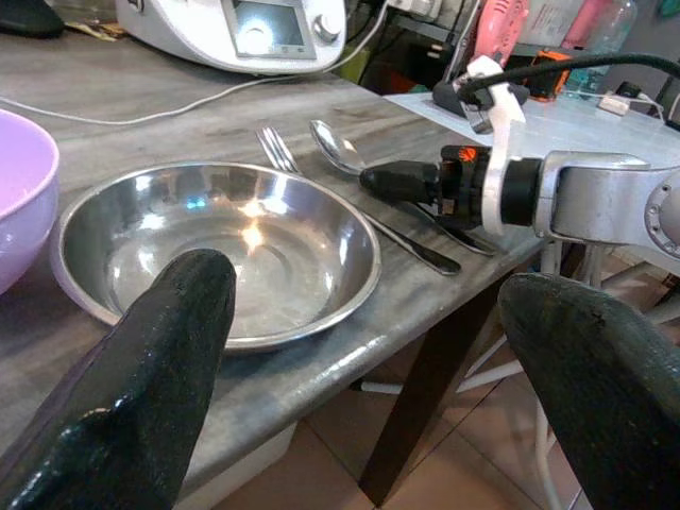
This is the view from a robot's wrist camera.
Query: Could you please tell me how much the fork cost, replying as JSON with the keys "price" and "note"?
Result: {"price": null, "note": "The price cannot be determined from the photo."}
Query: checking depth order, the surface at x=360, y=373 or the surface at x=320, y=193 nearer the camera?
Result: the surface at x=360, y=373
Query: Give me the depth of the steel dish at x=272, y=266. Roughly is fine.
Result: about 10 inches
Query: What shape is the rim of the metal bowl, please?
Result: Round.
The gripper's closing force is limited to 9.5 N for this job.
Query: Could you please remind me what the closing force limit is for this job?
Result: The closing force limit is 9.5 N.
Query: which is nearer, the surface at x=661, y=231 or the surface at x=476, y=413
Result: the surface at x=661, y=231
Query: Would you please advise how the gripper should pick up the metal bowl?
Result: Pinch the rim gently, keeping it level.
